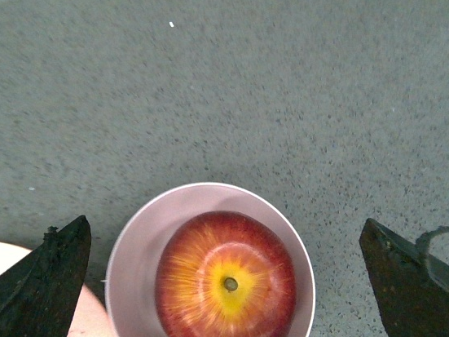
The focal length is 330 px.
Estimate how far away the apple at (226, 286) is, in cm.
17.1
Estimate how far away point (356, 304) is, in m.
0.23
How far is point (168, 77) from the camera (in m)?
0.31
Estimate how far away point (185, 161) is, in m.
0.27
